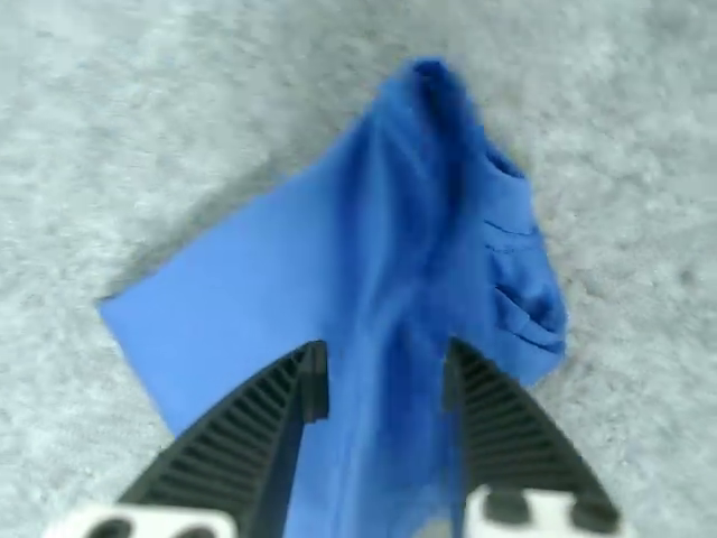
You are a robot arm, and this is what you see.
Input: Say whether pixel (304, 369) is located less than 80 millimetres from the camera that shot this.
Options: Yes | No
Output: No
Input: What's the depth to pixel (351, 297)?
Options: 102 millimetres | 204 millimetres
Output: 204 millimetres
Input: Give me the range from the camera to pixel (48, 300).
Options: 106 millimetres | 215 millimetres | 437 millimetres
Output: 215 millimetres
